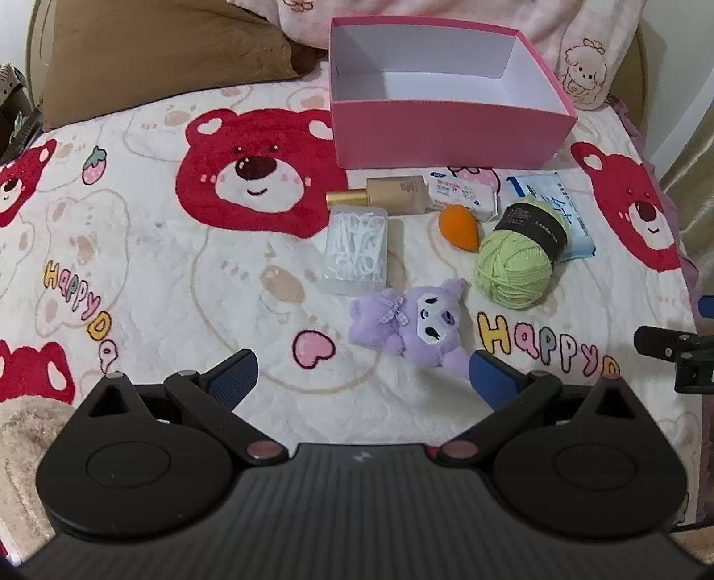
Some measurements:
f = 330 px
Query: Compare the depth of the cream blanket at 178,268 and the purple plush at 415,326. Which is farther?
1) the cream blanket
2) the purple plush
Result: 1
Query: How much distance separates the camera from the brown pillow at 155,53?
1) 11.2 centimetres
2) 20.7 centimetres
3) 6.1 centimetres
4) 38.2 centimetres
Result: 4
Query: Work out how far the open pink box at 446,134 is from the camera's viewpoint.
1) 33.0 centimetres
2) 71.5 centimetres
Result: 1
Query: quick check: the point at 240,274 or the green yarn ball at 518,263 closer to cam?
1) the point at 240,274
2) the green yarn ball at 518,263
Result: 2
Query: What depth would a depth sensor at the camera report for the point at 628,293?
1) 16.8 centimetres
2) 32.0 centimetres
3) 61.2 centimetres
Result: 2
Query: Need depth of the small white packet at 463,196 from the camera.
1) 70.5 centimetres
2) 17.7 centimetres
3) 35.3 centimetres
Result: 3
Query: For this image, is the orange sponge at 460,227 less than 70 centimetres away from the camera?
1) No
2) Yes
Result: 2
